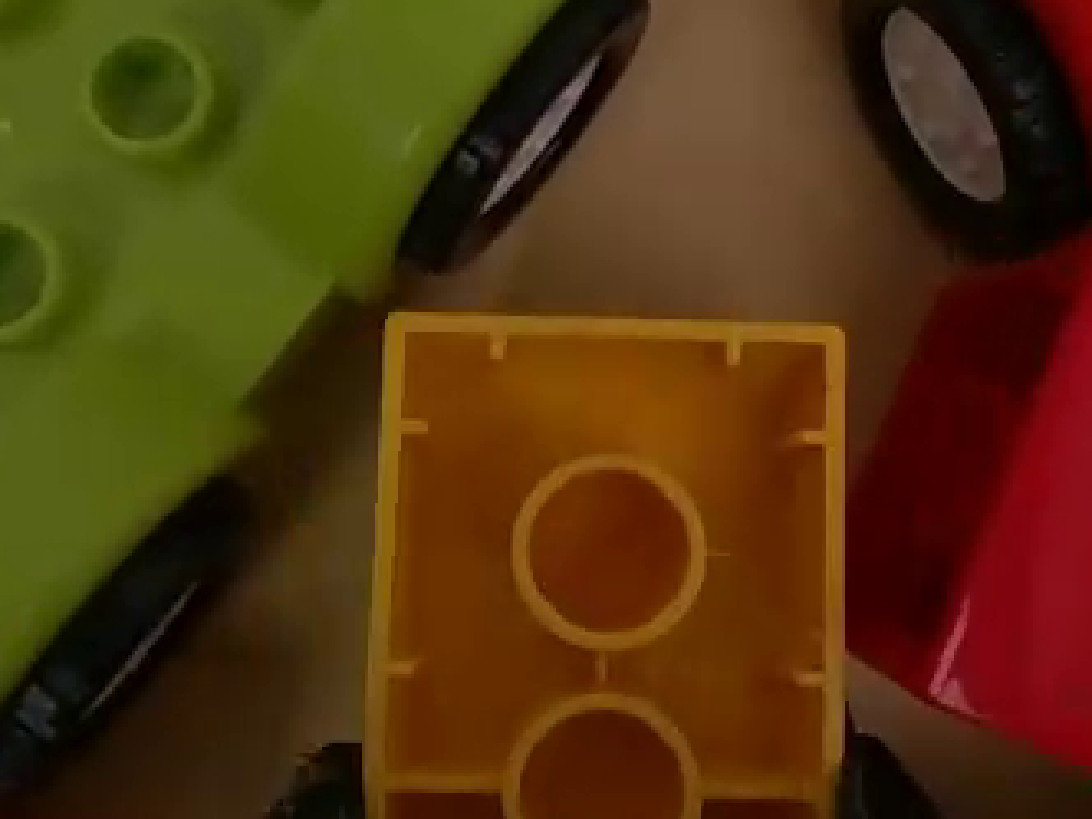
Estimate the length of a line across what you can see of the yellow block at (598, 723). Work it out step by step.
True size: about 3.2 cm
Endpoints: (366, 723), (843, 723)
Apparent size = 843 - 366 = 477 px
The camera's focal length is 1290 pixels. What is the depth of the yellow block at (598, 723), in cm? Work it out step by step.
Distance = focal length * true size / apparent size = 1290 * 3.2 / 477 = 8.7 cm
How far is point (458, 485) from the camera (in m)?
0.091
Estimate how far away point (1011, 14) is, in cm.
8.8
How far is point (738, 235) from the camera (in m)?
0.113
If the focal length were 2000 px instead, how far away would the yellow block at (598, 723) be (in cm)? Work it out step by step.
Distance = focal length * true size / apparent size = 2000 * 3.2 / 477 = 13.4 cm
